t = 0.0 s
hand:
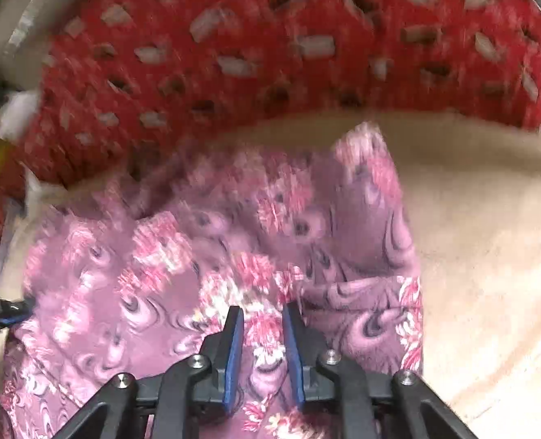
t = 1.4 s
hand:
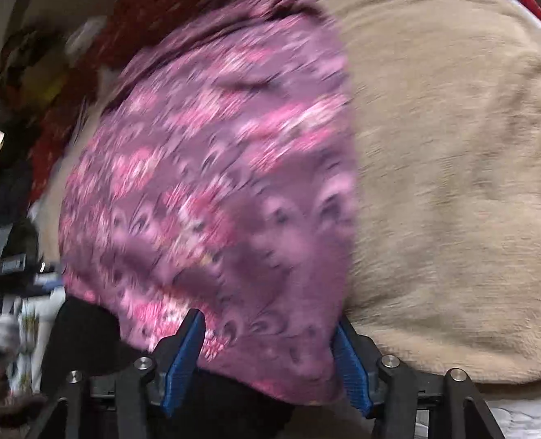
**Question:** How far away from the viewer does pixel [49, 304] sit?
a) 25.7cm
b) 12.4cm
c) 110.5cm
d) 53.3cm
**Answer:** a)

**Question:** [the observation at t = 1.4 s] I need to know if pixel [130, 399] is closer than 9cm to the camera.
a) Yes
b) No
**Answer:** a)

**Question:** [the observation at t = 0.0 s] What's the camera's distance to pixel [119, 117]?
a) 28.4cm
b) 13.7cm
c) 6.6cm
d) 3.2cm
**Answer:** a)

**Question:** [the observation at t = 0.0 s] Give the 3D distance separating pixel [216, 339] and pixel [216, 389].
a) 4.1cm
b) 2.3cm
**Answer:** b)

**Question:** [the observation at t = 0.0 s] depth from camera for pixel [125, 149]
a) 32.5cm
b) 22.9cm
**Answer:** a)

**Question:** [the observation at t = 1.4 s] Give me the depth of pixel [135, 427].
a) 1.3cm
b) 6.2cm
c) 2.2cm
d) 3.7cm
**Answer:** d)

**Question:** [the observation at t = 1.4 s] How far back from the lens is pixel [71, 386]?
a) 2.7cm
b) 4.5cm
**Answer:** b)

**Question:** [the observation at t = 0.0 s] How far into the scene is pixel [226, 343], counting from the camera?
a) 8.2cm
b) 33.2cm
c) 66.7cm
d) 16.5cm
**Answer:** a)

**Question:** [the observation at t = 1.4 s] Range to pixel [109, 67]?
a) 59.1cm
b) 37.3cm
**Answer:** a)

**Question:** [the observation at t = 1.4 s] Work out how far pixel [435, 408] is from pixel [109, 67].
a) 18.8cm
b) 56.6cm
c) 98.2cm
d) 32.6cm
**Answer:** c)

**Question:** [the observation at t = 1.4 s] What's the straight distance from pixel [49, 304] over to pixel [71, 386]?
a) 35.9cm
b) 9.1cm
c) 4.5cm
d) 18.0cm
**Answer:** a)

